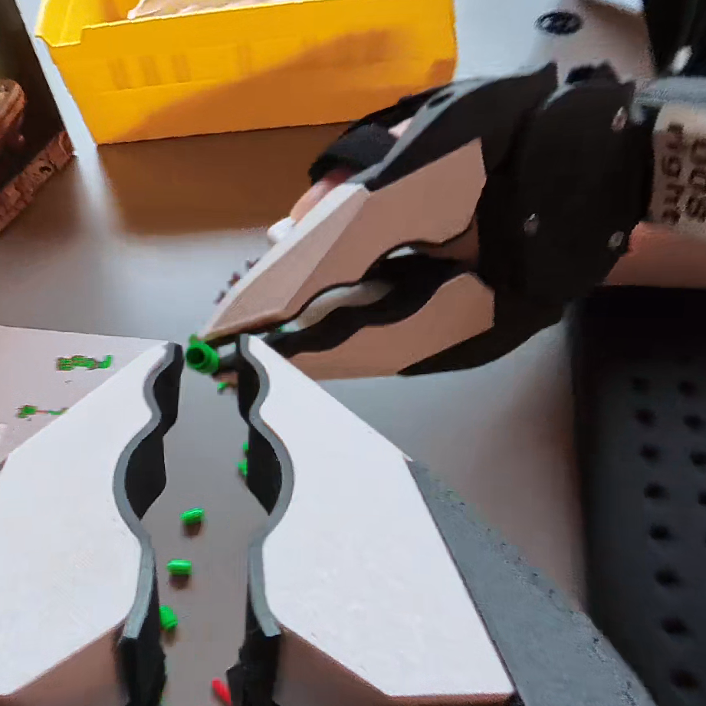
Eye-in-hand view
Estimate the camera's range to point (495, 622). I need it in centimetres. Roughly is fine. 7 cm
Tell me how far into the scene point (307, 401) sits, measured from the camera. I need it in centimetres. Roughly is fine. 11 cm
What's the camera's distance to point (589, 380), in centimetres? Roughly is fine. 38 cm
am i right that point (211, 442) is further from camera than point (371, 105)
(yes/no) No
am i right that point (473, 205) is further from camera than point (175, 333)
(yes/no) No
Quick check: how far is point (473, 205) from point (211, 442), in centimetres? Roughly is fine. 21 cm
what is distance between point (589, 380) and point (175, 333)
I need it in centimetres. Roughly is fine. 25 cm
